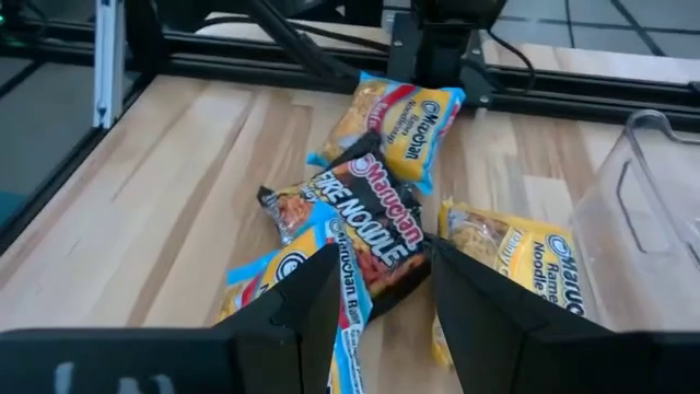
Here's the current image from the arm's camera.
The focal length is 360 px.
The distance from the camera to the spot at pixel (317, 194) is 28.4 centimeters.
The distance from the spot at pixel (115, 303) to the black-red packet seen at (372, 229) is 20.6 centimeters.
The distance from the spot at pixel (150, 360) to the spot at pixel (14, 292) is 34.6 centimeters.
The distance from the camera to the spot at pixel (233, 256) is 29.8 centimeters.
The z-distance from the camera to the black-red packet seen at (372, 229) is 26.5 centimeters.
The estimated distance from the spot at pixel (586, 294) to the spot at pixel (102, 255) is 40.6 centimeters.
